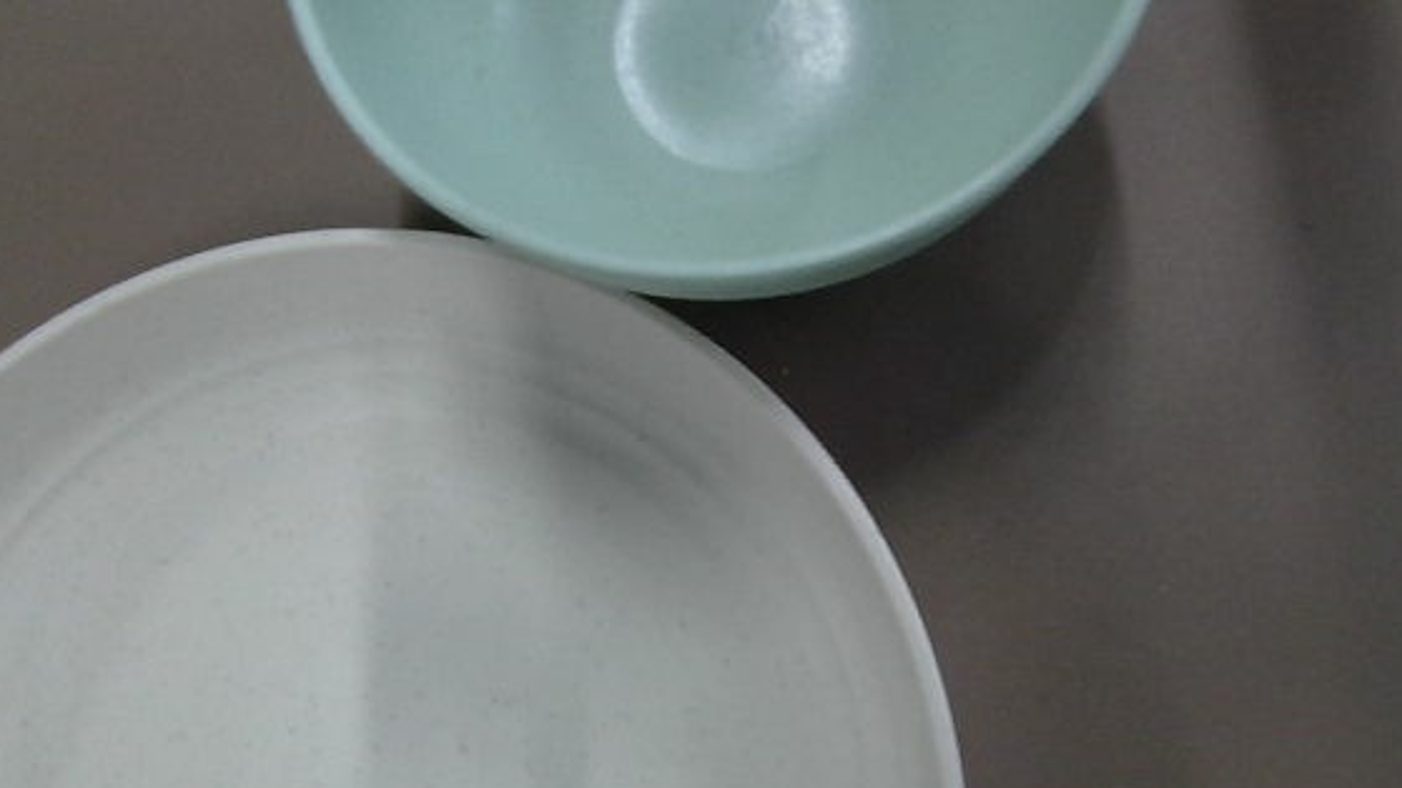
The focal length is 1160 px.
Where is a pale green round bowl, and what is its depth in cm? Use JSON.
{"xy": [718, 46], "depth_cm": 21.9}
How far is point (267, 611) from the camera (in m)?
0.208
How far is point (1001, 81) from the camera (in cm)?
19.2
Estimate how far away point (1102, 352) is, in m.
0.209
